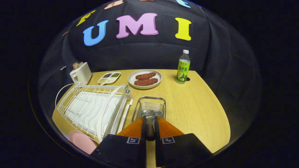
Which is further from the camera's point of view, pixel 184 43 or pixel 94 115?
pixel 184 43

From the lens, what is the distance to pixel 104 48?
1.671ft

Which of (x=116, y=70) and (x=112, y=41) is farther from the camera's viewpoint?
(x=116, y=70)

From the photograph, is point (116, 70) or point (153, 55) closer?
point (153, 55)

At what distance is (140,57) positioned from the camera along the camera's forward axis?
0.594m

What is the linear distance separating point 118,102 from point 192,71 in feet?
1.903

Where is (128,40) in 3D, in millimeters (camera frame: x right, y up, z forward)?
(-184, 434, 489)

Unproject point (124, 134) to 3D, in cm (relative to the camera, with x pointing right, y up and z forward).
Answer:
(-3.5, -7.1, 7.7)

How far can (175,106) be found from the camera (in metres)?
0.287

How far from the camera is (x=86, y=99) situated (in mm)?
307

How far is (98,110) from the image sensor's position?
10.14 inches

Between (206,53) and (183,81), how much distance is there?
563mm

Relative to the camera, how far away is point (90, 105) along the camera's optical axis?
277 mm

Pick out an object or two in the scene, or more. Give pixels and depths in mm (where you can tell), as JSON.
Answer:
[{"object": "wooden table", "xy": [196, 112], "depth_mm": 254}, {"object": "divided snack tray", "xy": [109, 77], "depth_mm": 480}, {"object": "wire basket", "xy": [161, 104]}, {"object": "white dish rack", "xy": [93, 107], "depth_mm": 270}, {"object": "metal spoon", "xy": [149, 114]}, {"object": "green drink bottle", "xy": [183, 67], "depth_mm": 349}]

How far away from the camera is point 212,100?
29.2 cm

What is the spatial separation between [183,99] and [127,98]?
244 millimetres

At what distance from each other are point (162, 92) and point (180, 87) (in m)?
0.111

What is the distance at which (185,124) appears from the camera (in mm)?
217
